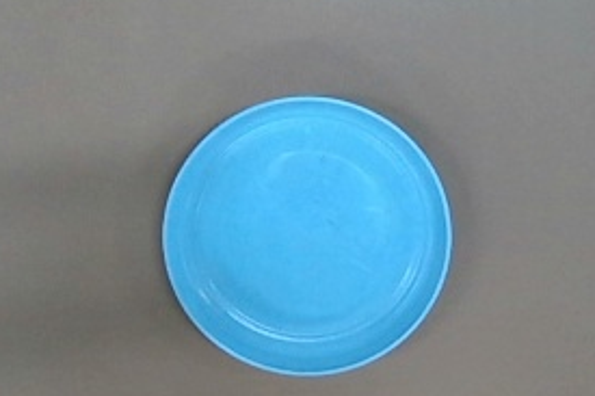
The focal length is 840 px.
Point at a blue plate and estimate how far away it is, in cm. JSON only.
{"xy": [308, 239], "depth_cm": 59.4}
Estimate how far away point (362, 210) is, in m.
0.588
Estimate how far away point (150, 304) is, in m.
0.612
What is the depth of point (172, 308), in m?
0.613
